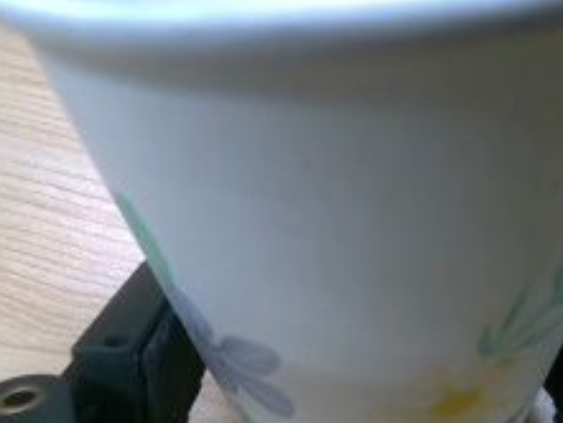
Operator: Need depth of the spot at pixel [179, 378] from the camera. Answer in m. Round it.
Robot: 0.08 metres
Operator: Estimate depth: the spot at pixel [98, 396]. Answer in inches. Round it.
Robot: 3 inches
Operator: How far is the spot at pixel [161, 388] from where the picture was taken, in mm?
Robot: 73 millimetres
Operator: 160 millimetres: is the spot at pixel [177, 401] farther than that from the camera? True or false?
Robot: false
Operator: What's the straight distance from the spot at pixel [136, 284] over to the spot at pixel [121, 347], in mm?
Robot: 17 millimetres
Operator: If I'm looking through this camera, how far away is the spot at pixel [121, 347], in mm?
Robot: 69 millimetres
